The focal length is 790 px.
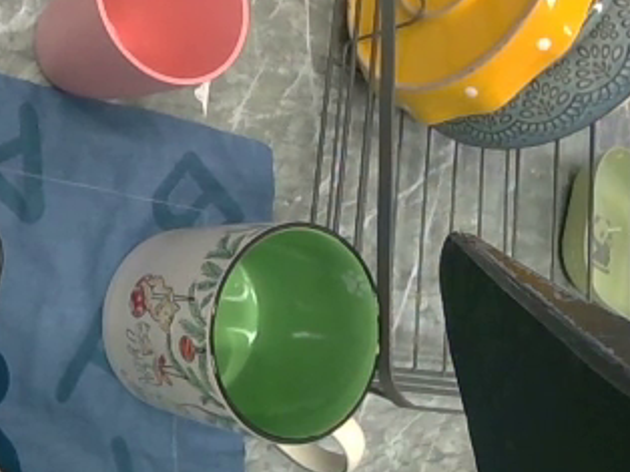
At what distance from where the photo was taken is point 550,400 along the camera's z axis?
0.325 feet

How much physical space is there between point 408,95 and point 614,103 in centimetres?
11.4

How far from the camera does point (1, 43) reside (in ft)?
1.270

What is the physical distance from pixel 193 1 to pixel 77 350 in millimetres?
190

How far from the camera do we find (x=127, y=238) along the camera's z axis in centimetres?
42.8

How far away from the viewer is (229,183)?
473mm

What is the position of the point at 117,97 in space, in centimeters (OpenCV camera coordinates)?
(-10.1, -7.1, 39.0)

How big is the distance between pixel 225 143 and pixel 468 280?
356mm

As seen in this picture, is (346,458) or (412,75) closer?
(346,458)

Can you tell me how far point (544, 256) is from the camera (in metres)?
0.701

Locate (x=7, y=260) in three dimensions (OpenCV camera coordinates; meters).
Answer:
(-0.154, 0.012, 0.384)

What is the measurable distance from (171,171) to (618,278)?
1.625ft

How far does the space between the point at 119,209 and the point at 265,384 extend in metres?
0.124

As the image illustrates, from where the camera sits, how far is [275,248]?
0.408 metres

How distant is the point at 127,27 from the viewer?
40.6 cm

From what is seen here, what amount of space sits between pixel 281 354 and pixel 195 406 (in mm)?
82

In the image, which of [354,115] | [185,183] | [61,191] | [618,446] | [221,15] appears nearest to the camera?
[618,446]

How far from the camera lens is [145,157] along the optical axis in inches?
17.22

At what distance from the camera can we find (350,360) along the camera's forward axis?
0.404 m

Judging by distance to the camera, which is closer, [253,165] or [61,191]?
[61,191]

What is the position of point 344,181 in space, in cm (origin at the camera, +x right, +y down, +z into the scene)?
(1.9, -3.8, 54.4)

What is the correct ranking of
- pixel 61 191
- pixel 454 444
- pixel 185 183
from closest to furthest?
pixel 61 191, pixel 185 183, pixel 454 444

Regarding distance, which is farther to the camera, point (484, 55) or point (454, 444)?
point (454, 444)
